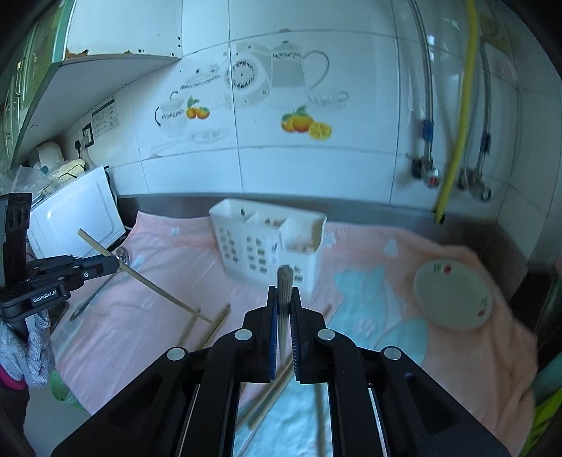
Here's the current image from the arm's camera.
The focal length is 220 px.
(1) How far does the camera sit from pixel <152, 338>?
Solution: It's 30 centimetres away.
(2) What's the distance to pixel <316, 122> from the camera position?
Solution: Roughly 37 centimetres from the viewpoint.
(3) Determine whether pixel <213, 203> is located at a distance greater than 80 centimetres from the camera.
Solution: No.
